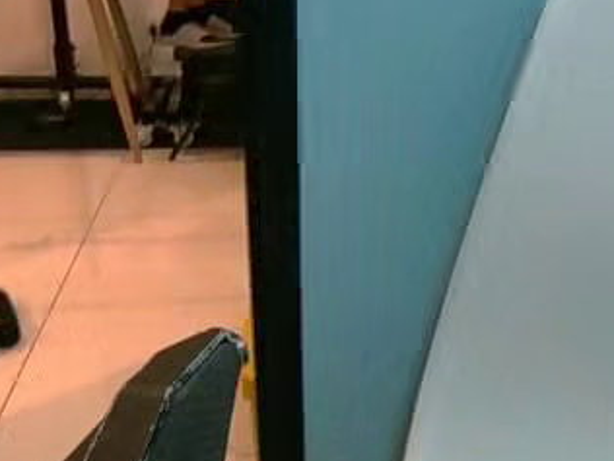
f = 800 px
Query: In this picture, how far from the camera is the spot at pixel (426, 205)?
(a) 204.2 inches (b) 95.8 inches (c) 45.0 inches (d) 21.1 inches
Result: d
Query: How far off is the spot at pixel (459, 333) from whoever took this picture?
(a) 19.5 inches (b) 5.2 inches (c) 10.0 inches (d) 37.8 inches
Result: a
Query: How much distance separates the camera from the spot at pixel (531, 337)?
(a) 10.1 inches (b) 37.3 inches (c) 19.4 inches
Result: c
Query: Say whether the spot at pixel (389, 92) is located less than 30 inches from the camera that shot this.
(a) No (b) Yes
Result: b
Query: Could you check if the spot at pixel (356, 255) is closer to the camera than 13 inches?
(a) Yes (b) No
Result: b
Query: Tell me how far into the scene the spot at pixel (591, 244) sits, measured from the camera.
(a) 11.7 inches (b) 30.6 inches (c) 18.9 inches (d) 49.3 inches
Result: c
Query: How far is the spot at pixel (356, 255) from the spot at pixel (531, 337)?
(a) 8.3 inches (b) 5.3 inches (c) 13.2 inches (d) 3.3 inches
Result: b
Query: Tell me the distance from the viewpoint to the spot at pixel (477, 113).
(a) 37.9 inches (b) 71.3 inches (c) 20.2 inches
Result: c
